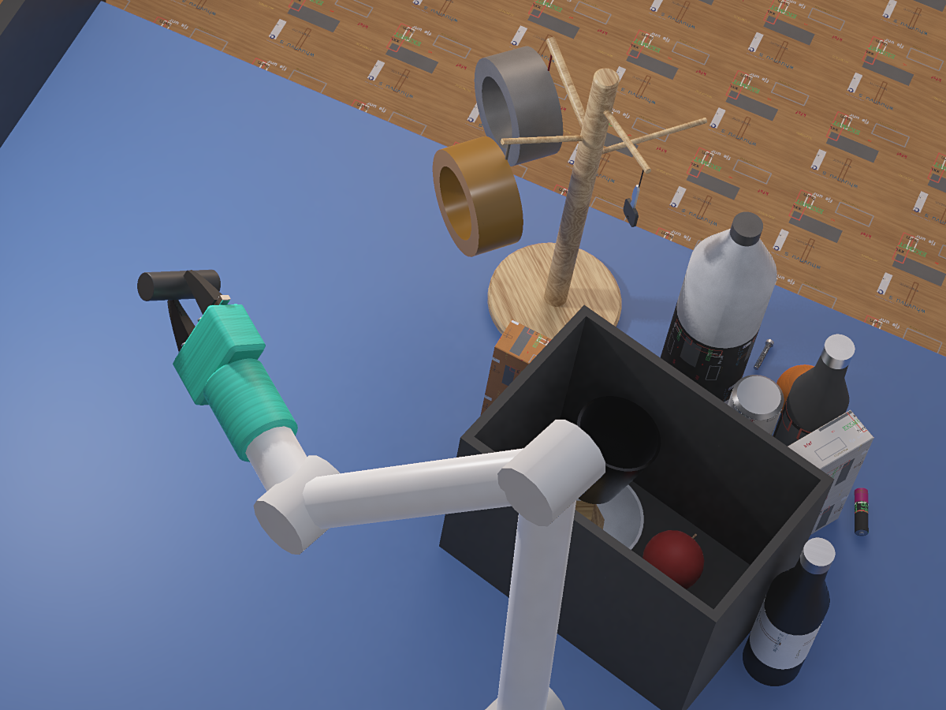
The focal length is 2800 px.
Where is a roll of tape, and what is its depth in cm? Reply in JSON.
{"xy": [478, 196], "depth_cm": 270.4}
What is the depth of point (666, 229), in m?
4.035
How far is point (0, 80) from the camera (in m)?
2.955
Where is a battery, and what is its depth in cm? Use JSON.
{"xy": [861, 512], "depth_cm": 289.6}
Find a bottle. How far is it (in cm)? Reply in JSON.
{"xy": [790, 617], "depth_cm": 267.6}
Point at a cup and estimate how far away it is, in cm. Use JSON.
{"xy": [618, 443], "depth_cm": 280.8}
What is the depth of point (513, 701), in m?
2.545
